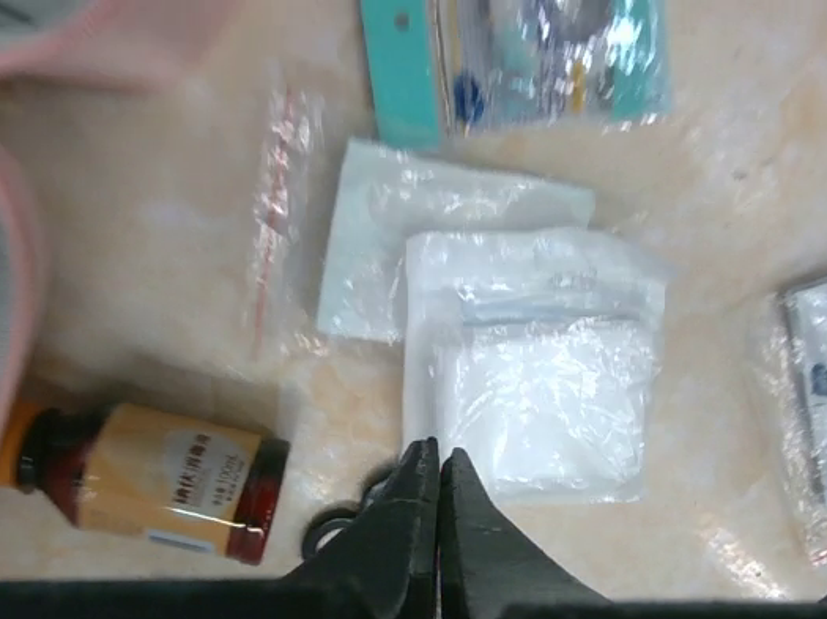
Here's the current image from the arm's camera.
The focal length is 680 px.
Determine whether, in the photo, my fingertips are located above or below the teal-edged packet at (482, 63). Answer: below
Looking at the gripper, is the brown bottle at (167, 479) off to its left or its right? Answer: left
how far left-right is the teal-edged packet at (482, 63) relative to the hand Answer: right: 0.015 m
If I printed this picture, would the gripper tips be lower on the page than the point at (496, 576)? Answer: no
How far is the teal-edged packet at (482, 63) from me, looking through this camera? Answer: 0.220 m
